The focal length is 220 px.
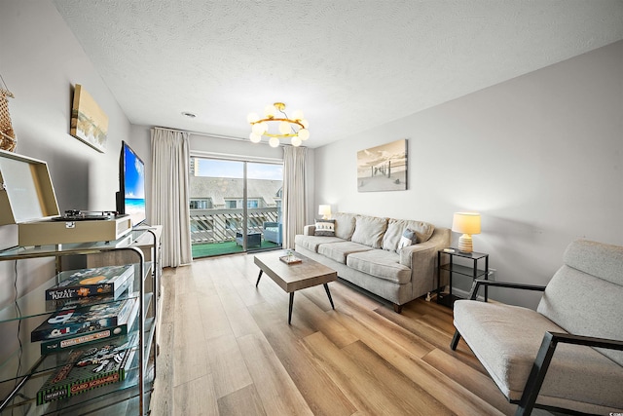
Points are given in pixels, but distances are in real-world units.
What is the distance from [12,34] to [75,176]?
962 mm

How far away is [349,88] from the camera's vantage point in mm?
2465

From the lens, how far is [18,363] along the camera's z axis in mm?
1055

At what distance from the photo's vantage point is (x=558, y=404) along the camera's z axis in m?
1.07

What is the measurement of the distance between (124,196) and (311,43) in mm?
1898

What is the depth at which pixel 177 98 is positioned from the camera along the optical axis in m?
2.69

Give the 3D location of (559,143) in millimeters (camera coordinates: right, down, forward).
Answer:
(2338, -606, 2035)

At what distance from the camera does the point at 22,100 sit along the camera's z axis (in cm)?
112

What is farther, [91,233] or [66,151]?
[66,151]

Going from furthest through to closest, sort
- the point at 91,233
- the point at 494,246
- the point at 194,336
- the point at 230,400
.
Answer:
1. the point at 494,246
2. the point at 194,336
3. the point at 230,400
4. the point at 91,233

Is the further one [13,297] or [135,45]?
[135,45]

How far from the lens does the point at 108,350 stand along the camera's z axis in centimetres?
119

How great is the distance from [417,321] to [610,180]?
2012 millimetres

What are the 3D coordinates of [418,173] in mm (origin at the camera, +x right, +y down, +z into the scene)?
(1598, -511, 3232)

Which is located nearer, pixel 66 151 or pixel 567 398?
pixel 567 398

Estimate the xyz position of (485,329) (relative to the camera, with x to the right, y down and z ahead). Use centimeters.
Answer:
(106, 74, 132)

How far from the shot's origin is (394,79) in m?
2.29

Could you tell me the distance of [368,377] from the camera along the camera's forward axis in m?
1.48

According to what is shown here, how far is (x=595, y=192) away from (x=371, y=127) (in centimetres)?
279

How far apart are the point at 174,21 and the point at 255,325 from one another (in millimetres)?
2540

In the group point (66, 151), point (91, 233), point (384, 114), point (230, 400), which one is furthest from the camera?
point (384, 114)

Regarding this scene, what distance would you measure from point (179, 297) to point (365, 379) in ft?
7.53

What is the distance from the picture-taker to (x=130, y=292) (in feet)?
3.82
